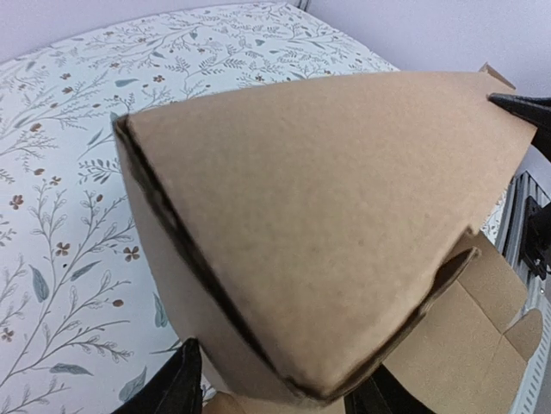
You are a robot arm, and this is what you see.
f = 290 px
Input: Could you estimate how far the point at (64, 133) is from the camera (centimeters)?
Output: Approximately 26.3 cm.
Input: Tell which is farther away: the point at (71, 40) or the point at (477, 279).
Output: The point at (71, 40) is the farther one.
Input: The point at (68, 399) is how far from the camera (centimeters)?
Output: 13.8 cm.
Input: Camera distance of the point at (147, 360) (centimeters)?
Output: The depth is 17.3 cm.
Input: Length of the straight line joining the point at (66, 234) and the point at (64, 133) (centimeters)?
Output: Best guess: 13.1 cm.
Input: Give me the range from the camera to the point at (28, 206). In centimeters, please.
Output: The depth is 20.8 cm.
Input: dist the point at (28, 206) to the point at (71, 40) (centimeters)?
Output: approx 34.7 cm
Input: How far from the camera would you say the point at (66, 234) is (centimeters)?
Output: It's 20.6 cm away.
